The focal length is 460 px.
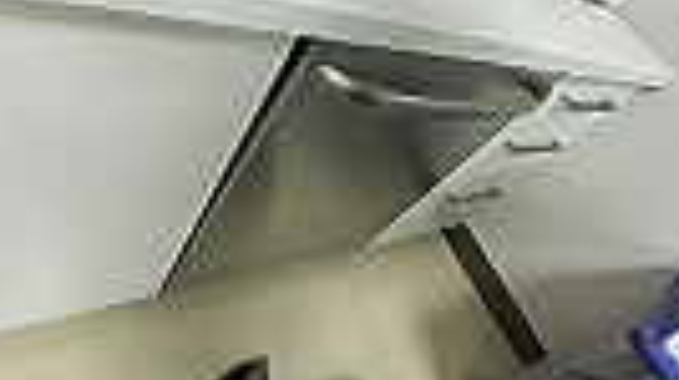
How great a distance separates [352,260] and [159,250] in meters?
0.75

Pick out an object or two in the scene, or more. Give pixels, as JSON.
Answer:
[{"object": "dishwasher", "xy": [336, 174]}]

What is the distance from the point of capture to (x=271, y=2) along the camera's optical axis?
416 mm

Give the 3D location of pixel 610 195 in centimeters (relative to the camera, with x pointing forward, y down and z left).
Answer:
(131.6, 1.4, -76.4)

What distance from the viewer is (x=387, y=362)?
133.7 cm

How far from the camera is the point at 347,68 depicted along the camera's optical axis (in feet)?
1.86

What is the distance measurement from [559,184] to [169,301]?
1.15 m

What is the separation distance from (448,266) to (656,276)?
638mm

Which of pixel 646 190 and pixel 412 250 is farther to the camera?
pixel 412 250

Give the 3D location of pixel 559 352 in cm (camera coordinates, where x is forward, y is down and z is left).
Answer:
(148.5, 51.5, -69.8)

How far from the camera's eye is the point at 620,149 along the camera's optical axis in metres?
1.28

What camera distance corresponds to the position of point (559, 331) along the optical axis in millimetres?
1484

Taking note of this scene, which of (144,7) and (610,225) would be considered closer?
(144,7)

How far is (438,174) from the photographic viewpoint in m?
1.11

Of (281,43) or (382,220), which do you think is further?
(382,220)

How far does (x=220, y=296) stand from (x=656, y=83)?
120.4cm

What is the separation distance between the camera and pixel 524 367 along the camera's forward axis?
158.1 centimetres

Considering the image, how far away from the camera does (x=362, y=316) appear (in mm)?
1382
